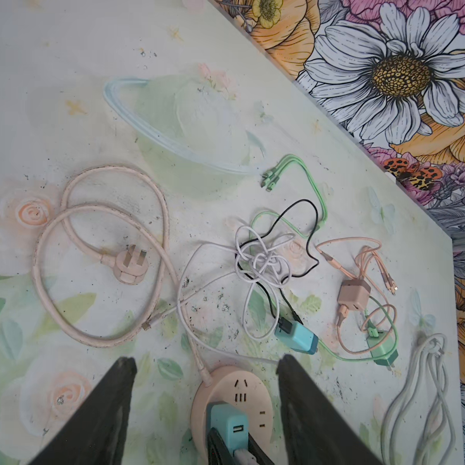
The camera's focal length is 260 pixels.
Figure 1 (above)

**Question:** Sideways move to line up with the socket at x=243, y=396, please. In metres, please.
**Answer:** 0.047 metres right

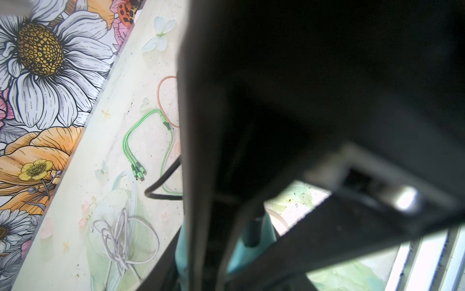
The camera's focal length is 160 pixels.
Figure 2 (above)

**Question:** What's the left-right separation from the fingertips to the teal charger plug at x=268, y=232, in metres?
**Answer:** 0.018 metres right

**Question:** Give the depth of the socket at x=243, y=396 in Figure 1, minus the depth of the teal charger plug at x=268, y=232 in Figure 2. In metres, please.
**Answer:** 0.248 metres

